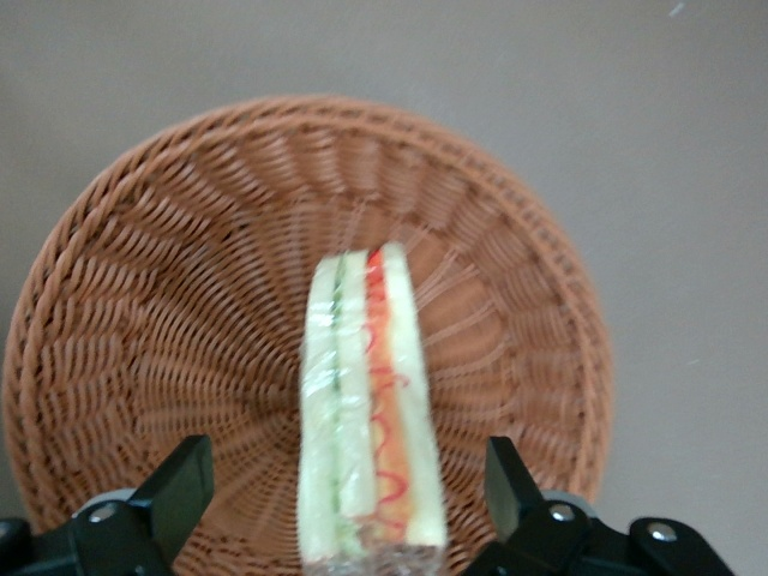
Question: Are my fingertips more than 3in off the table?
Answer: yes

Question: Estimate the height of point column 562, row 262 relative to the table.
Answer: 2in

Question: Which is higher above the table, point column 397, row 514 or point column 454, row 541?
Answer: point column 397, row 514

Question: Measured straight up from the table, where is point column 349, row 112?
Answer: 2in

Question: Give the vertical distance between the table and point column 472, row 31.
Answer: 0in

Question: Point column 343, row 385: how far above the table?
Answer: 4in

